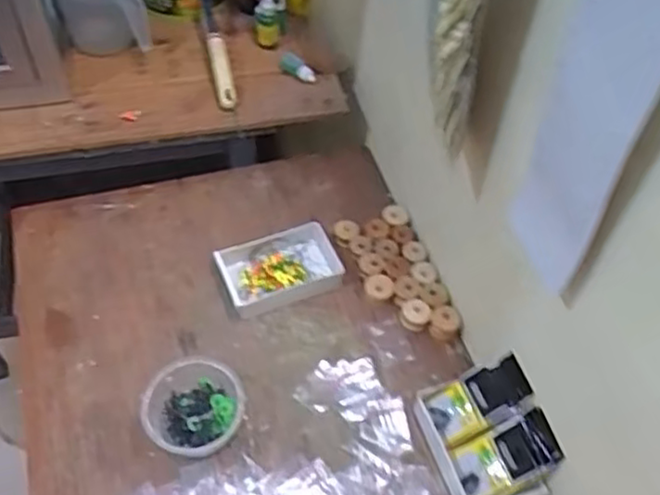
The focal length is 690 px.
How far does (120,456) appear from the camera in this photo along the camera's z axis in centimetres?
70.8

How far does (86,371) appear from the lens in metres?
0.767

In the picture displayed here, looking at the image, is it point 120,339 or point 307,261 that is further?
point 307,261

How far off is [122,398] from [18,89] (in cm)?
43.2

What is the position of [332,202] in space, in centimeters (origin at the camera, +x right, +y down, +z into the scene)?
(0.3, -6.3, 95.6)

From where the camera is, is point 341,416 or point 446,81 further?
point 341,416

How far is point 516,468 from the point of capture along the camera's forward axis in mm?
682

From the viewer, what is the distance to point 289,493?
0.688 m

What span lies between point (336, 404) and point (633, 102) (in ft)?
1.513

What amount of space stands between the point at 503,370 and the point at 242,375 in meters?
0.289

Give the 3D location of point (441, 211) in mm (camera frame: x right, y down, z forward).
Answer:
(140, -45, 864)

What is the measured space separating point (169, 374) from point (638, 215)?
47.0cm

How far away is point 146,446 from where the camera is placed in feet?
2.357

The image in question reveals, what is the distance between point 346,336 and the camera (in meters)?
0.810

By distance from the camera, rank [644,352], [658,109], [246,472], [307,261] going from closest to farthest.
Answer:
[658,109]
[644,352]
[246,472]
[307,261]

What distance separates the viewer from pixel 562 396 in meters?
0.666

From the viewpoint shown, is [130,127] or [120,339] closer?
[120,339]

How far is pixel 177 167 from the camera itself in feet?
3.272

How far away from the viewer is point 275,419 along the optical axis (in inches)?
29.26

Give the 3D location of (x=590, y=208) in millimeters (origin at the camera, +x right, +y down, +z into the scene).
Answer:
(187, -28, 497)

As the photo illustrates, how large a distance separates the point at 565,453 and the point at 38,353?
57.4cm

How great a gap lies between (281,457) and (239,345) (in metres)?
0.147

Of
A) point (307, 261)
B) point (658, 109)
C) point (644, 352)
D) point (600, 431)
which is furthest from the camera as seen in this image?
point (307, 261)
